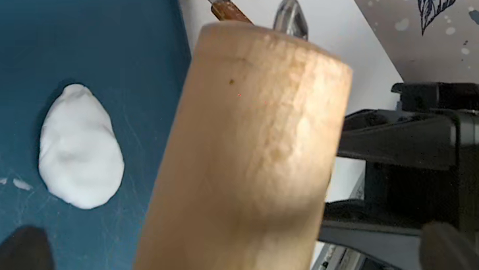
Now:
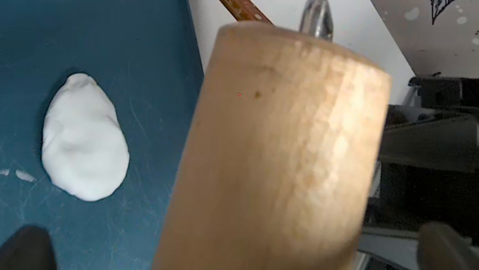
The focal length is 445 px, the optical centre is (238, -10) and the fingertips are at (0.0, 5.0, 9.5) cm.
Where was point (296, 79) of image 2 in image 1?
[265, 68]
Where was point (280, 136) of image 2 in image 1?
[251, 117]
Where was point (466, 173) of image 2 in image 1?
[442, 171]
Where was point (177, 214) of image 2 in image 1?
[161, 192]
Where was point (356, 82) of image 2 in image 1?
[317, 71]
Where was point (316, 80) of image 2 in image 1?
[282, 69]
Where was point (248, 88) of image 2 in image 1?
[223, 77]
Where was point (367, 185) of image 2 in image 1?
[328, 163]
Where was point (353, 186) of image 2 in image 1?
[315, 161]
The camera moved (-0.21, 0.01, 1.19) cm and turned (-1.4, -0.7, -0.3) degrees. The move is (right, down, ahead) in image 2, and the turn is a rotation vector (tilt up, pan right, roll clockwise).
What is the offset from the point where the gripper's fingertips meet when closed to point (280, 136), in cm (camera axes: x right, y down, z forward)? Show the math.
Match in image 1: (251, 117)
Lens distortion: small, but non-square pixels can throw off triangulation
Estimated depth ~ 8.2 cm
Right of the camera ~ 0.8 cm
Down from the camera ~ 2.5 cm
Offset = (right, down, depth) - fingertips = (0.8, 2.5, 8.2) - (0.0, 5.0, 9.5) = (0.8, -2.5, -1.3) cm
Between the fingers? no
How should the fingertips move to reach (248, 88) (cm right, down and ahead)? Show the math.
Match in image 1: (223, 77)
Lens distortion: small, but non-square pixels can throw off triangulation
Estimated depth ~ 8.5 cm
Right of the camera = (x - centre x) * depth / focal length = (248 - 238) * 8.5 / 445 = 0.2 cm
Down from the camera = (y - centre y) * depth / focal length = (88 - (-10)) * 8.5 / 445 = 1.9 cm
Offset = (right, down, depth) - fingertips = (0.2, 1.9, 8.5) - (0.0, 5.0, 9.5) = (0.2, -3.1, -1.0) cm
Between the fingers? no
